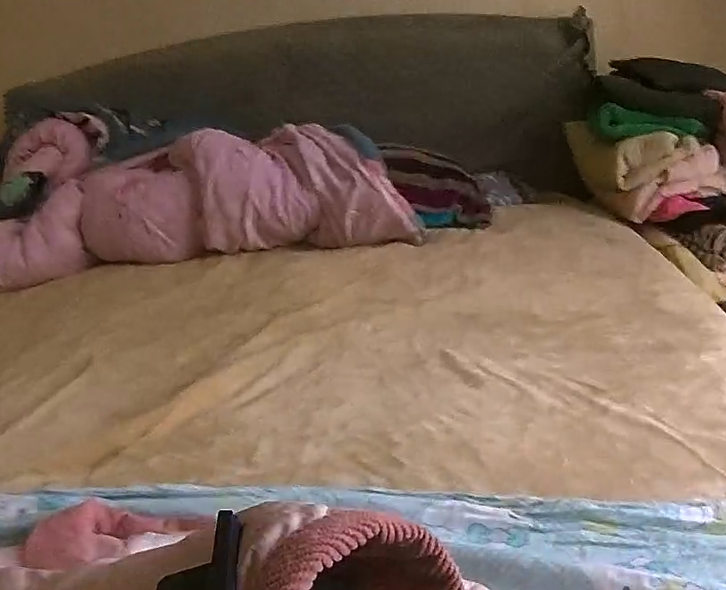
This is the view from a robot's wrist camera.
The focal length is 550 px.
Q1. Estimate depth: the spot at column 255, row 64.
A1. 1.73 m

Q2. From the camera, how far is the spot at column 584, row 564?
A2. 0.35 m

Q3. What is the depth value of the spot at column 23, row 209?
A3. 1.27 m

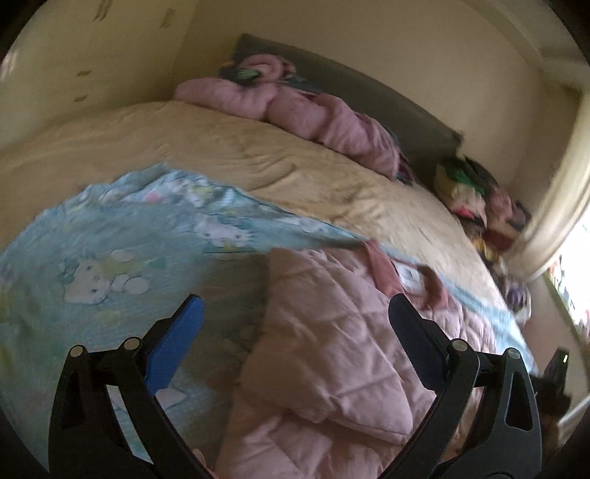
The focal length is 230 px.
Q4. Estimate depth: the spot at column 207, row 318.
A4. 0.23 m

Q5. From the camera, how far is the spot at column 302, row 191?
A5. 0.60 m

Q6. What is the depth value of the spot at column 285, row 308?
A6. 0.22 m

